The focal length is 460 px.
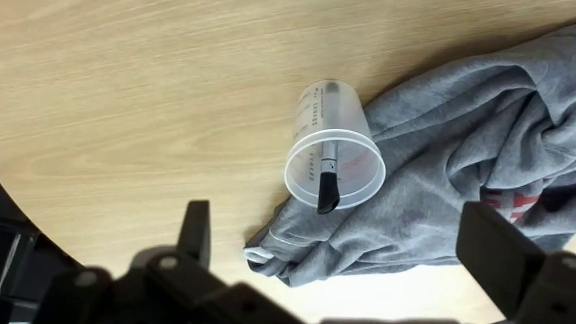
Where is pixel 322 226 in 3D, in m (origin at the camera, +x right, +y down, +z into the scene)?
(0.045, 0.085, 0.616)

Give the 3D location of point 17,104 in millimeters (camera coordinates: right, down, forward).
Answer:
(-311, -66, 507)

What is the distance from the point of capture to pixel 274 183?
0.596 m

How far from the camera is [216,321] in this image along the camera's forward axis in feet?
0.286

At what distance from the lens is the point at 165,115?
0.521 meters

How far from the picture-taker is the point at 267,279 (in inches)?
29.47

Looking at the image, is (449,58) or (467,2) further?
(449,58)

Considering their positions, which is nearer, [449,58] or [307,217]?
[449,58]

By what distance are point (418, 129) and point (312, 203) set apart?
0.490 feet

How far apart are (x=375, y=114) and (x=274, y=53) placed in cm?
12.3

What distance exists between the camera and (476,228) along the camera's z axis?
0.152 m

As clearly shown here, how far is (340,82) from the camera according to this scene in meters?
0.491

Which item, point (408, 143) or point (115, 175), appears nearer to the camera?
point (408, 143)

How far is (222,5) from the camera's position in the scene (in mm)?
434

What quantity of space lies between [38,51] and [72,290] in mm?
447

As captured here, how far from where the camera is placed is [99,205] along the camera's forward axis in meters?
0.623

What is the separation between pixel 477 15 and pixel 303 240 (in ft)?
1.137
